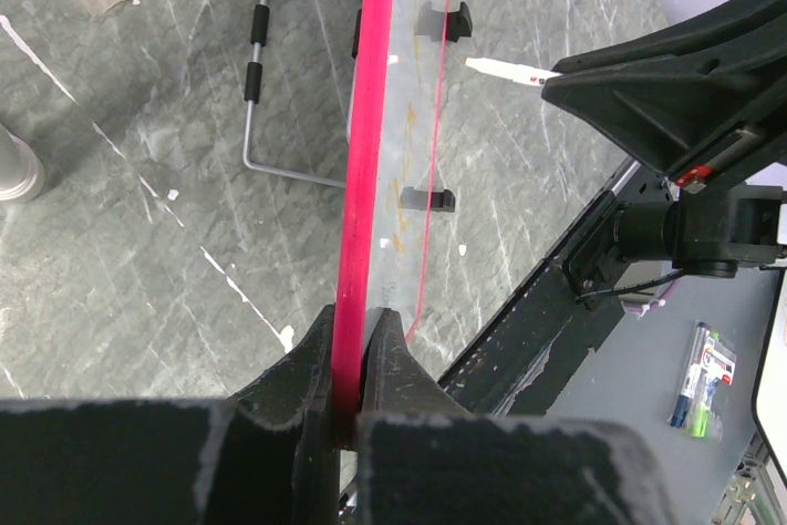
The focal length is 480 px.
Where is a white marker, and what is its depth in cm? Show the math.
Pixel: (519, 73)
Endpoints: (466, 61), (546, 80)
Size in pixels = √((546 - 466)² + (80 - 61)²) = 82 px
Real size ≈ 4.7 cm
Depth = focal length × real size / size in pixels = 480 × 4.7 / 82 = 27.5 cm
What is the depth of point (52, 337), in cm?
28.1
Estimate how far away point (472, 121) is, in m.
0.434
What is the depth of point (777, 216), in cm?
39.8
